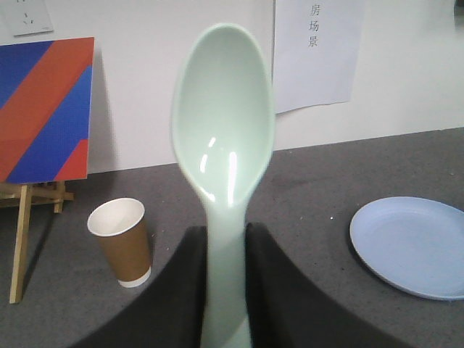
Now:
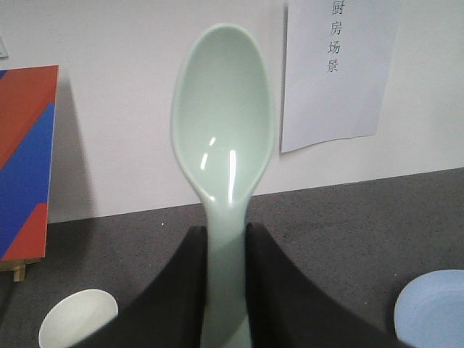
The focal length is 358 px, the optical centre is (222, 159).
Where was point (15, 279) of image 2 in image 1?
[55, 210]
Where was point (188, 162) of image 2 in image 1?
moved
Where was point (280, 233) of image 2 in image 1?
[269, 179]
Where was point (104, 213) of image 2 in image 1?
[124, 166]
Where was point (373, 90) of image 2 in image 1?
[347, 63]
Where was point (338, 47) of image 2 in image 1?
[317, 26]
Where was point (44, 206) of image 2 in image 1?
[86, 142]
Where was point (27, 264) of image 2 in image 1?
[64, 200]
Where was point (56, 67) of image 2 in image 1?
[92, 38]
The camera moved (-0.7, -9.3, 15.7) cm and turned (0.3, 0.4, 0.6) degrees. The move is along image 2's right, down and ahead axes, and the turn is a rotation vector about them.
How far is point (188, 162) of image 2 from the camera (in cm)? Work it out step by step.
Same point in image 1: it moved, so can't triangulate
Estimated depth ~ 13.1 cm
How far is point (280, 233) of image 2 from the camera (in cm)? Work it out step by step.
Same point in image 1: (269, 179)
Lens distortion: small
With the camera's turn undone = (269, 179) rotated by (-0.3, -0.4, -0.6) degrees = (267, 180)
Disparity in y = 180 - 233 = -53 px
Pixels from centre = 180 - 159 = 21 px
Depth = (focal length * move down - pixels from centre * move ahead) / disparity = (358 * (-9.3) - 21 * 15.7) / (-53) = (-3329.4 - 329.7) / (-53) = -3659.1 / (-53) = 69.0 cm
